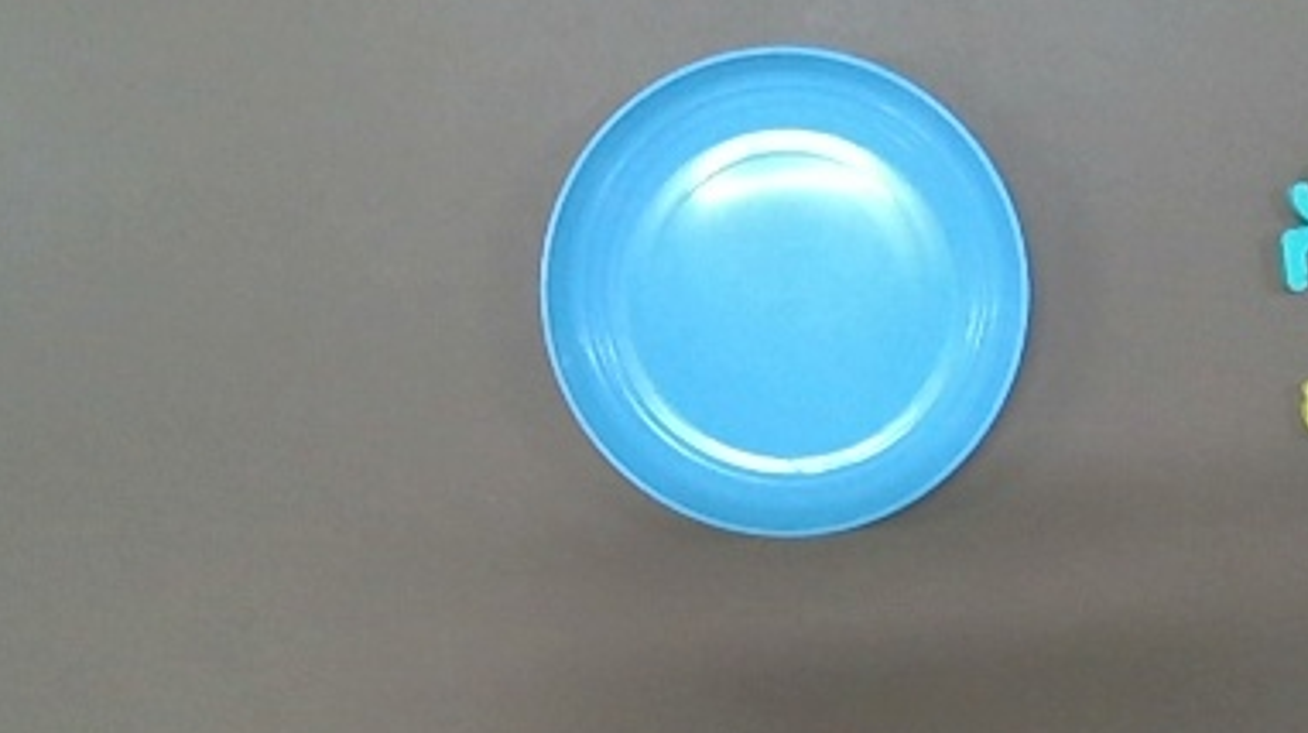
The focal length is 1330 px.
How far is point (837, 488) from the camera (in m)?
0.56
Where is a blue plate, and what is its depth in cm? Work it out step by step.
Pixel: (782, 255)
Endpoints: (784, 49), (784, 536)
Size in pixels = 536 - 49 = 487 px
True size: about 19.8 cm
Depth = focal length * true size / size in pixels = 1330 * 19.8 / 487 = 54.1 cm
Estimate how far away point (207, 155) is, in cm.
56.6
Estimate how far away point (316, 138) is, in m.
0.56
